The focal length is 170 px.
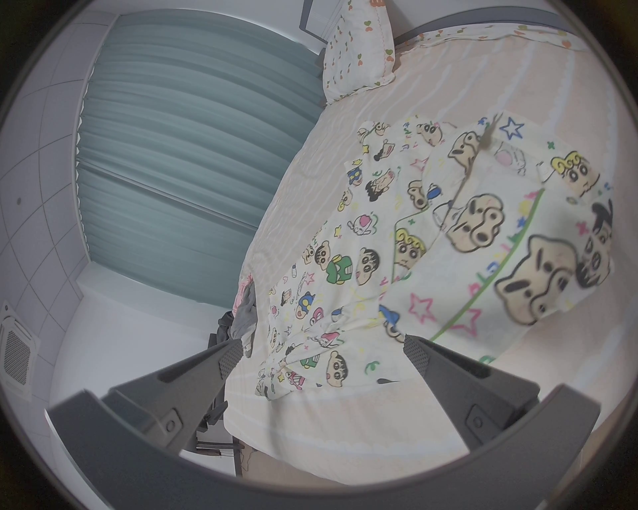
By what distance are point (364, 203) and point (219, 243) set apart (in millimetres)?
1918

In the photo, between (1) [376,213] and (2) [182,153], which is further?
(2) [182,153]

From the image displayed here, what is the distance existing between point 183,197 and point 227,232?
584 millimetres

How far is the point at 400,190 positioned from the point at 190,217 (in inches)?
77.09

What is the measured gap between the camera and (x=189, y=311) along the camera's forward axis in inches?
83.80

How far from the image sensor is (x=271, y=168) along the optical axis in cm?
142.6

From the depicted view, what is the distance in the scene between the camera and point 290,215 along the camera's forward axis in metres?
0.667

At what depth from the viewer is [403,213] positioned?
19.6cm

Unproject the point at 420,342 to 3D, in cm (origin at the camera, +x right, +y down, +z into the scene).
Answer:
(5.2, 4.4, 7.4)

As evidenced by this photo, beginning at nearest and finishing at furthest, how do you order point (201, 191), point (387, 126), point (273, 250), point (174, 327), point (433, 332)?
point (433, 332), point (387, 126), point (273, 250), point (201, 191), point (174, 327)

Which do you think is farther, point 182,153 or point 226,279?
point 226,279

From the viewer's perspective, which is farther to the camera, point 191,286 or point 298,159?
point 191,286

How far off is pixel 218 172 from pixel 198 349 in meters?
2.302

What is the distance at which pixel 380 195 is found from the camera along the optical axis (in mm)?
249

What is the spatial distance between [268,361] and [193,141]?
5.647 feet

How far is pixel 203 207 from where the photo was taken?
148.5cm

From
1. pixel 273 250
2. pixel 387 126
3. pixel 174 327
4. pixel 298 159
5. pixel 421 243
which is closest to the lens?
pixel 421 243

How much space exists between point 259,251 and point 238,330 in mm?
550

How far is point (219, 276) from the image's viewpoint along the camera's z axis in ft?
6.774

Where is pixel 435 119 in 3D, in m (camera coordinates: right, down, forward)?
(0.177, -0.206, 0.184)

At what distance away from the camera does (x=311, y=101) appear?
1129 millimetres

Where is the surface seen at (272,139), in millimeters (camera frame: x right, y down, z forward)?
(-394, -987, 1269)

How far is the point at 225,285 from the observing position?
2.183 m
